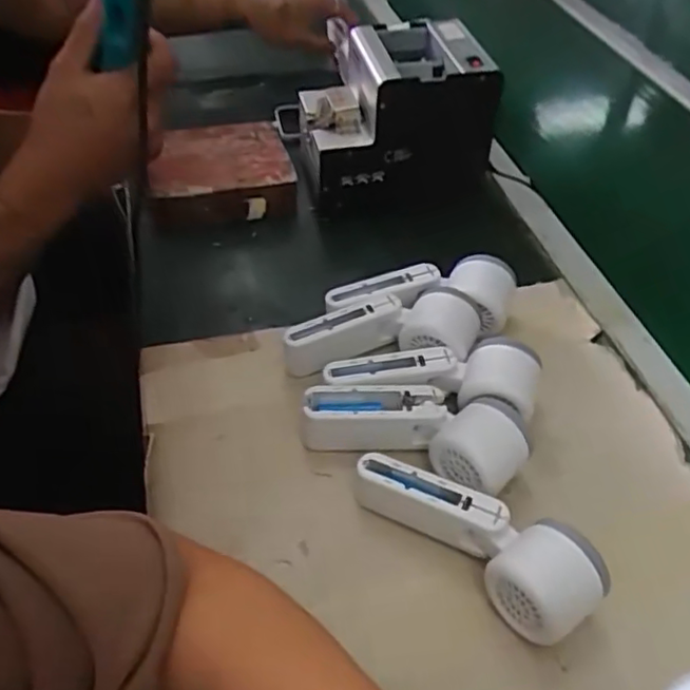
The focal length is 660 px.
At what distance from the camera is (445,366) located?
0.50 metres

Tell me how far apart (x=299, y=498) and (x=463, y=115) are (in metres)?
0.38

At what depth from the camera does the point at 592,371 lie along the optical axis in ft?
1.79

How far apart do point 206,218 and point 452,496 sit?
0.38 meters

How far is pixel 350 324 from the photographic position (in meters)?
0.53

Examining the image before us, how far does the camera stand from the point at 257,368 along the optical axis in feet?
1.76

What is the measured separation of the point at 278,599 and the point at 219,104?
64.5 centimetres

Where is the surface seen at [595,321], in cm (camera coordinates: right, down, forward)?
(22.3, -2.1, 58.6)

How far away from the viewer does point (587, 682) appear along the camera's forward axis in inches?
15.71

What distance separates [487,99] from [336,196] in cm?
16.7

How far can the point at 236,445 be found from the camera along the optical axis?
49.7 cm

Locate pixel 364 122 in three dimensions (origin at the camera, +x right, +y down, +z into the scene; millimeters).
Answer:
(19, -214, 633)

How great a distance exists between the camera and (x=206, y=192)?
0.64 meters

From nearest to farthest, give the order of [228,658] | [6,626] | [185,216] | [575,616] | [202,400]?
1. [6,626]
2. [228,658]
3. [575,616]
4. [202,400]
5. [185,216]

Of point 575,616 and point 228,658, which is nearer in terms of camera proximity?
point 228,658

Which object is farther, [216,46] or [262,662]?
[216,46]

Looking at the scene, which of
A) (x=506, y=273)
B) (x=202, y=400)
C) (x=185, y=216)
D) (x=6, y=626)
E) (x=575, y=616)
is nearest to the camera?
(x=6, y=626)

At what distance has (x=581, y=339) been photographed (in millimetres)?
568

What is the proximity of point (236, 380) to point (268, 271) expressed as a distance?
0.20 meters

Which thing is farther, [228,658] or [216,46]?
[216,46]

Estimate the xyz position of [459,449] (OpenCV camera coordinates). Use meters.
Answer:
(0.079, 0.072, 0.452)

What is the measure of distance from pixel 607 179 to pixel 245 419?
5.725 feet

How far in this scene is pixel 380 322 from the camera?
53.7 cm
